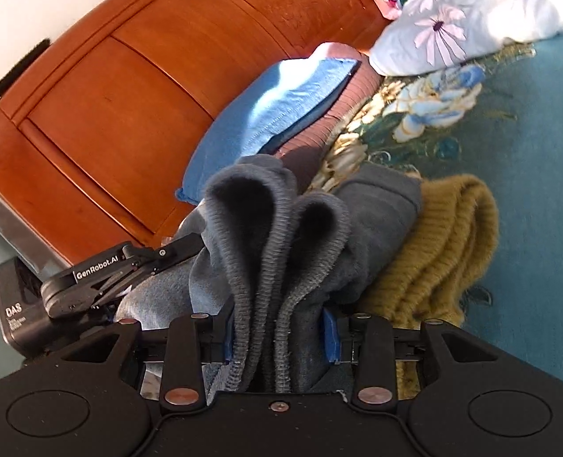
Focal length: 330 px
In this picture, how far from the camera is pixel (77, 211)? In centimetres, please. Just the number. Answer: 55.2
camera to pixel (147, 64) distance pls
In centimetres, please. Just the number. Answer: 59.3
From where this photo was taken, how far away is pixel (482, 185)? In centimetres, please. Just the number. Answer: 15.5
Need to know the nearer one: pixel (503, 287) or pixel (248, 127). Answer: pixel (503, 287)
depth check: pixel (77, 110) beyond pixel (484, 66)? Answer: yes
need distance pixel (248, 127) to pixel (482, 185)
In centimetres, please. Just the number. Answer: 42.5
